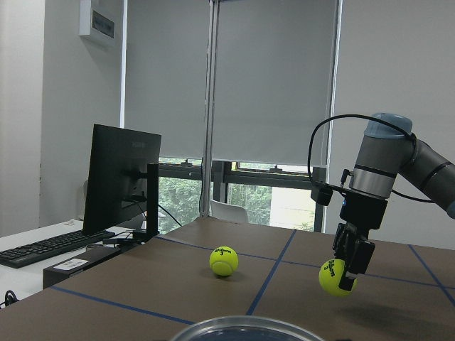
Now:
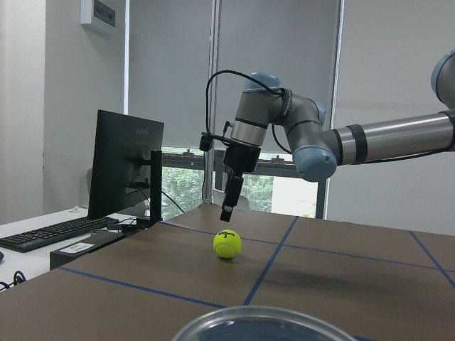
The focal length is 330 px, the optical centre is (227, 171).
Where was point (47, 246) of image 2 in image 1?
[41, 261]
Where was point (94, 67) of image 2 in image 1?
[92, 78]
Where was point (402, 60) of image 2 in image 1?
[398, 71]
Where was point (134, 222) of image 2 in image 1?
[131, 236]
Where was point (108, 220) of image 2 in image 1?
[104, 233]
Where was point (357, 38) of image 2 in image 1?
[354, 49]
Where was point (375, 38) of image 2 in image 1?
[372, 50]
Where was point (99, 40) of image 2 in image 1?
[98, 51]
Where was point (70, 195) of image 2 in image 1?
[66, 206]
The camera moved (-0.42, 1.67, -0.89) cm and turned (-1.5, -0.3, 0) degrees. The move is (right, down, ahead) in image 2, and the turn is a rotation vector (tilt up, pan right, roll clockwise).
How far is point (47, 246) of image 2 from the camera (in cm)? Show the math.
In image 1: (41, 261)
Lens distortion: small
With the camera's turn undone = (41, 261) rotated by (1.5, 0.3, 0) degrees = (45, 252)
Shift in y = 252 − 246 = 6 px, too small to triangulate
Depth ≈ 109.4 cm
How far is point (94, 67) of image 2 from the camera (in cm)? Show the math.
In image 1: (92, 78)
Lens distortion: small
With the camera's turn undone = (92, 78) rotated by (1.5, 0.3, 0) degrees = (93, 69)
Shift in y = 69 − 67 = 2 px, too small to triangulate
Depth ≈ 247.3 cm
